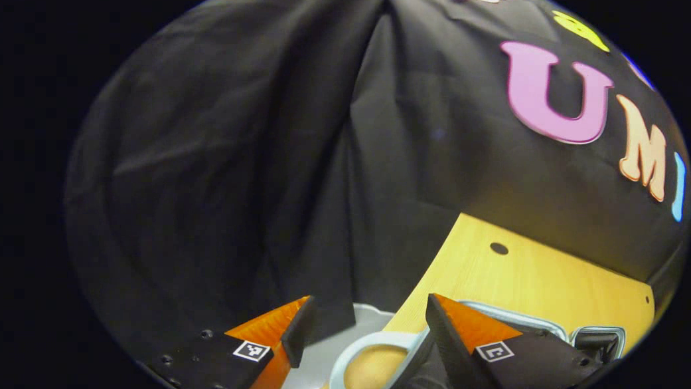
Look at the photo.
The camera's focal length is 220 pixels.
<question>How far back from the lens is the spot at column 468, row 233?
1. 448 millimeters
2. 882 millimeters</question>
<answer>1</answer>
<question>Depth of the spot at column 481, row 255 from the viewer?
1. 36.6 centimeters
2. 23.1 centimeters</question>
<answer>1</answer>
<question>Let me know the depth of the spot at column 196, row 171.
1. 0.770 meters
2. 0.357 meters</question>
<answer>2</answer>
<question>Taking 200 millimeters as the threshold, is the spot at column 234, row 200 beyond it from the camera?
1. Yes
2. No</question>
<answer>1</answer>
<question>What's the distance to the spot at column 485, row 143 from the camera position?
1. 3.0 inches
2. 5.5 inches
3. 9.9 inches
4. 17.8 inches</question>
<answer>4</answer>
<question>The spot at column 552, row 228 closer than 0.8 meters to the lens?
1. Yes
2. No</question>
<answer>1</answer>
